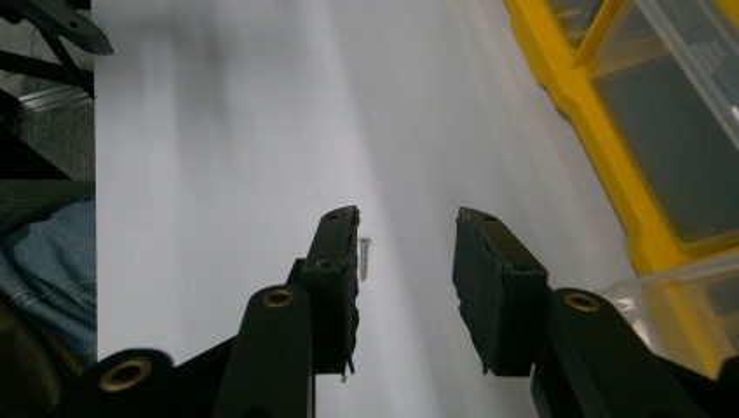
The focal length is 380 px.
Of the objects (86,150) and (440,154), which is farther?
(86,150)

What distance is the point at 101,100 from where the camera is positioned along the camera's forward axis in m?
0.29

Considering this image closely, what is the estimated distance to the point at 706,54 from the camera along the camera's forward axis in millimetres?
130

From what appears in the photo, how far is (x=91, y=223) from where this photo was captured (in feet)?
1.18

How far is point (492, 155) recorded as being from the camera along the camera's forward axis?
9.29 inches

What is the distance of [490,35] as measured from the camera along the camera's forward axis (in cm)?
26.9

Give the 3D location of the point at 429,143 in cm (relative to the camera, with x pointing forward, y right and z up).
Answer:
(24.5, 3.9, 4.2)

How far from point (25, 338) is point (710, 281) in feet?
1.47

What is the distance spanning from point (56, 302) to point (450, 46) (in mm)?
395

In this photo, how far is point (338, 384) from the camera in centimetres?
20.2

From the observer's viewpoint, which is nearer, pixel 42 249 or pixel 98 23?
pixel 98 23

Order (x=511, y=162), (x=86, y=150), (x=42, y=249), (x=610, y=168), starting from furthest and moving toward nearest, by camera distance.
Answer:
(x=86, y=150) → (x=42, y=249) → (x=511, y=162) → (x=610, y=168)

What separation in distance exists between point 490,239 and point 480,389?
14.3cm

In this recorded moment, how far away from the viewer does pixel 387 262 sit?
22.1 centimetres

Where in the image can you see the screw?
(365, 256)

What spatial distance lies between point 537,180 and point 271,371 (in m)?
0.21

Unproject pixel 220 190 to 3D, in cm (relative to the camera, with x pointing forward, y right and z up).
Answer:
(25.3, -9.9, 1.2)

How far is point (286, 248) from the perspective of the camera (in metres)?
0.23
